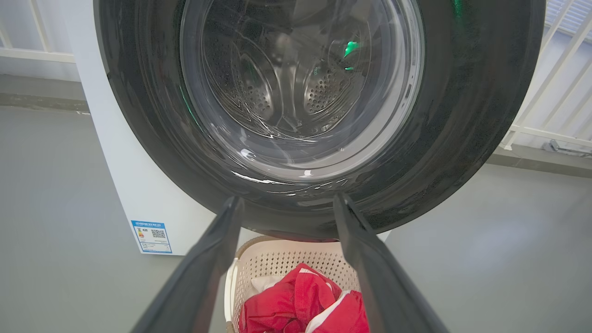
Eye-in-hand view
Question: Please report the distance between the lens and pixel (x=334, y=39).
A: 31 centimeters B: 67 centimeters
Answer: A: 31 centimeters

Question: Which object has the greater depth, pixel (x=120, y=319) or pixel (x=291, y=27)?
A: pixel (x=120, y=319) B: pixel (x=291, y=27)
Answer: A: pixel (x=120, y=319)

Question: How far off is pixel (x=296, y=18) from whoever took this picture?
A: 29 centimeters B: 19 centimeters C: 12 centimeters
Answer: A: 29 centimeters

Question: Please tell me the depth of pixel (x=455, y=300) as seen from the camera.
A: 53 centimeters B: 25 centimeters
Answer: A: 53 centimeters

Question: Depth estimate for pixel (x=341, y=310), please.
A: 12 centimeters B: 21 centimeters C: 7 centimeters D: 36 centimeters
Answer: D: 36 centimeters

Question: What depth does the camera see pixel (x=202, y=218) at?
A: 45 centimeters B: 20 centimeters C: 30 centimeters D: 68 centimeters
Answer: A: 45 centimeters

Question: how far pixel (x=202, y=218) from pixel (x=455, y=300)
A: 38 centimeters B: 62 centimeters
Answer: B: 62 centimeters

